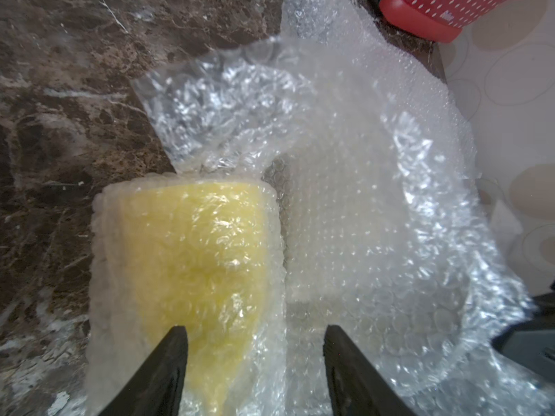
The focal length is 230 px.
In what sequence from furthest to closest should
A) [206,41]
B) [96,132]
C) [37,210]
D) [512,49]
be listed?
[512,49] > [206,41] > [96,132] > [37,210]

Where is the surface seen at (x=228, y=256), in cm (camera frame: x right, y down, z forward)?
(-2.5, 2.2, 11.3)

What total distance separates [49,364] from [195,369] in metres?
0.098

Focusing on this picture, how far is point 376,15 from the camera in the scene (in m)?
0.398

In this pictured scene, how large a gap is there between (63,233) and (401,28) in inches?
20.91

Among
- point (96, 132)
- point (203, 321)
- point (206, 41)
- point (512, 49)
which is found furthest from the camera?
point (512, 49)

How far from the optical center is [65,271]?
0.431 ft

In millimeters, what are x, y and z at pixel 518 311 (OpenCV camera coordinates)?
(108, 44, 117)

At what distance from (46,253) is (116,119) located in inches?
3.70

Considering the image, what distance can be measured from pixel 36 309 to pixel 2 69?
137mm

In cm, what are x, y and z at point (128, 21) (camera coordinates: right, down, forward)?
(-11.7, -13.7, 17.1)

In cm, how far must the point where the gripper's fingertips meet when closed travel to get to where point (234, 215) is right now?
5.3

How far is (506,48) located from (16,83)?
0.777m

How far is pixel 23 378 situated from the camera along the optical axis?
11.6cm

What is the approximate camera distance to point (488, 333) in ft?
0.394

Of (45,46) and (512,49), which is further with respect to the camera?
(512,49)

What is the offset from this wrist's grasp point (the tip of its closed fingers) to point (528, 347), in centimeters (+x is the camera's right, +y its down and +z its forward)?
(11.8, 0.7, 1.9)

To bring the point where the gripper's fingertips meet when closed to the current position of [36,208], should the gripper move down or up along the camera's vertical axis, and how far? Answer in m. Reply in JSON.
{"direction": "up", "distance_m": 0.050}

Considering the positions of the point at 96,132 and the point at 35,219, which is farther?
the point at 96,132

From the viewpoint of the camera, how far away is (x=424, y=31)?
44.8 cm

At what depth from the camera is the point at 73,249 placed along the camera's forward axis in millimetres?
135

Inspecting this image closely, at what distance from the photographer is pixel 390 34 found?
16.51 inches

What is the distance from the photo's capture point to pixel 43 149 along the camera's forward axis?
0.433 feet

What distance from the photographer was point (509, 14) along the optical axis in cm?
51.6

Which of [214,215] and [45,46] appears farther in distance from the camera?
[45,46]

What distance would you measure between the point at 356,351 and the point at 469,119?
69.4cm

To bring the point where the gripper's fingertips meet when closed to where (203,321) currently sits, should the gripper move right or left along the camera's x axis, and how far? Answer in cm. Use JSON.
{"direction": "left", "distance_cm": 2.5}
